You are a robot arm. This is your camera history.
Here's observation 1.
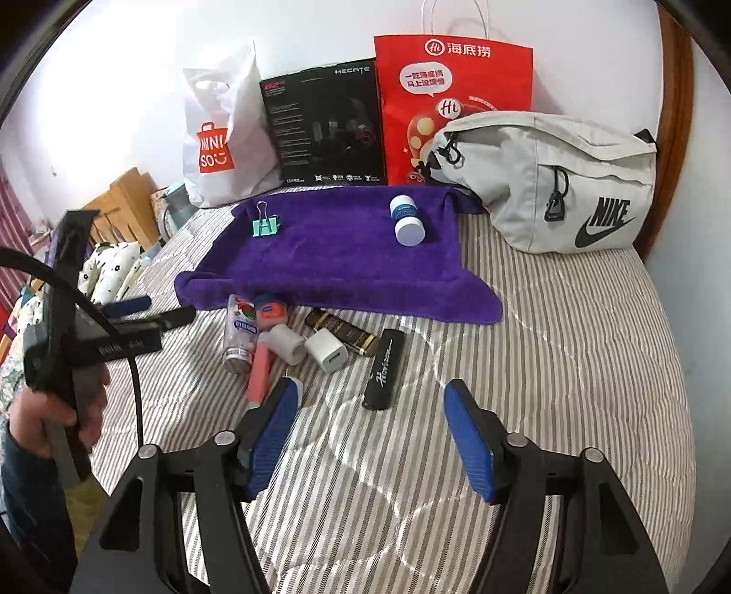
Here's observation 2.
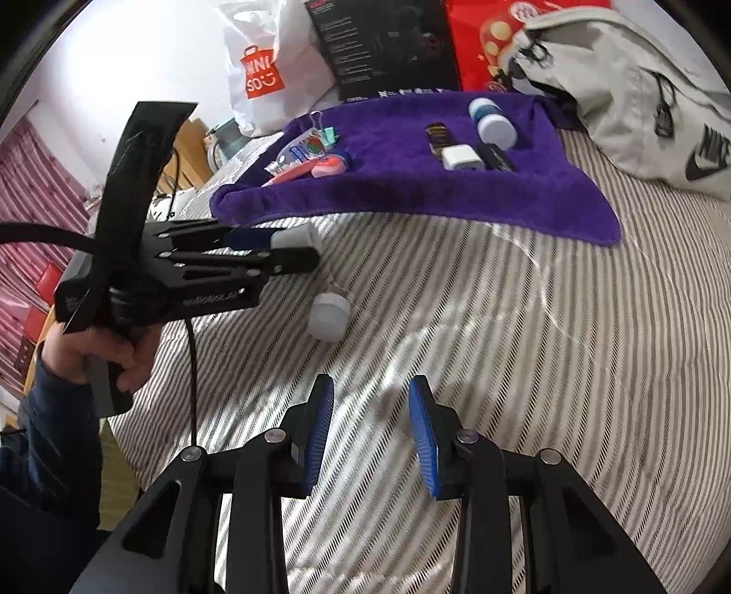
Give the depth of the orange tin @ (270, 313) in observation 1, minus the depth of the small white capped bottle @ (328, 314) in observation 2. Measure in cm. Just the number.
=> 12.2
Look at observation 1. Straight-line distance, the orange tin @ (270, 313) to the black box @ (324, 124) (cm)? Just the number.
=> 34.3
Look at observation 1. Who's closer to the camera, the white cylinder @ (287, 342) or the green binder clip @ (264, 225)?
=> white cylinder
